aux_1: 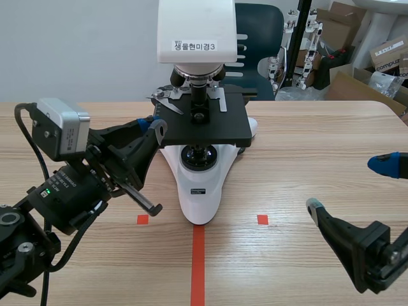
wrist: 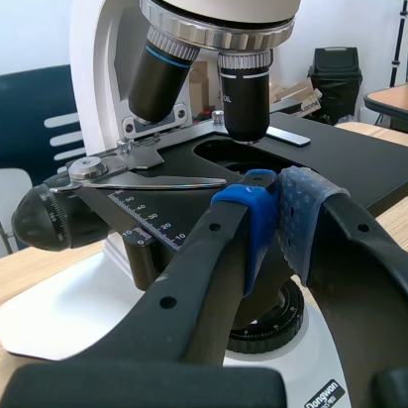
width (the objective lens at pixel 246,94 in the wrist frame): 0.020 metres.
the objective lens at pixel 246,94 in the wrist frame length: 0.040 metres.
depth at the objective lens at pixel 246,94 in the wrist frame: 0.171 metres.
